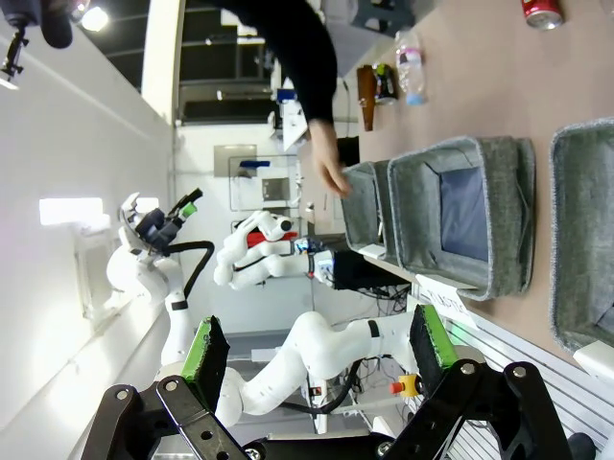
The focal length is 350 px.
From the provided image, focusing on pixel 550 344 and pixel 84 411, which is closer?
pixel 550 344

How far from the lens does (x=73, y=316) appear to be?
6.977ft

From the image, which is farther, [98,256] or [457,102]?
[98,256]

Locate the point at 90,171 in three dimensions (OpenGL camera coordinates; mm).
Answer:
(-1915, 574, -2638)

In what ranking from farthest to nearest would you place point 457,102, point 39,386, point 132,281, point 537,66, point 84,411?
1. point 84,411
2. point 39,386
3. point 132,281
4. point 457,102
5. point 537,66

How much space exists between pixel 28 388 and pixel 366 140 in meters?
2.20

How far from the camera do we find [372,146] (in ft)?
3.29

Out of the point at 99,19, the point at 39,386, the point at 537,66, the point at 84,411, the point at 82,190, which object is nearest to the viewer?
the point at 537,66

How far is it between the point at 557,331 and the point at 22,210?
7.967 feet

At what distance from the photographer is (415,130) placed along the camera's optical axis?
738 millimetres

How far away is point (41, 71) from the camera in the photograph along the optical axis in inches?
67.68

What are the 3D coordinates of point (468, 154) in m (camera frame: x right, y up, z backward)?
(0.258, 0.131, -0.511)

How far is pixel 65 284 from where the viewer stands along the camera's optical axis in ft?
6.88

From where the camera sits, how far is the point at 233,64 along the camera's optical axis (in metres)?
5.69

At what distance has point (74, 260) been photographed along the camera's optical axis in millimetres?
2266

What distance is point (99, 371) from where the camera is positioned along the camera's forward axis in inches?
92.54

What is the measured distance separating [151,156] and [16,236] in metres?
3.18

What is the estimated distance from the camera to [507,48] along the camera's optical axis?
0.41m

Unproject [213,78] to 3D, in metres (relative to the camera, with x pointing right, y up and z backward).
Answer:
(-1.690, 2.831, -5.678)

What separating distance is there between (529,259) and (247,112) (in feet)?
19.70

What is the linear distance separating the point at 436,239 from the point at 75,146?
2.83 meters

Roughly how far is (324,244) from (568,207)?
1.97 metres

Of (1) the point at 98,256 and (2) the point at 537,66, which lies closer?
(2) the point at 537,66
